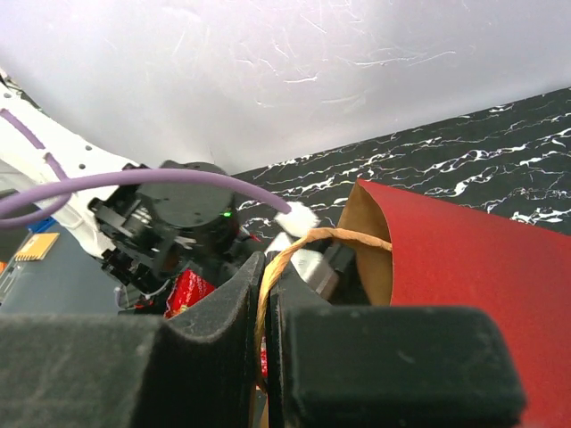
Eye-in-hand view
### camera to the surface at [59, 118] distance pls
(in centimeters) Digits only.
74.9

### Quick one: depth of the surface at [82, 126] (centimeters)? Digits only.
76.0

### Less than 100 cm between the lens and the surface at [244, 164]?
Yep

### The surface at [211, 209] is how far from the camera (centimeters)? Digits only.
23.8

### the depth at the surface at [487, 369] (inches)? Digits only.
1.2

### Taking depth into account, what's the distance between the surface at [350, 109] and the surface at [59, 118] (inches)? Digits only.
24.3

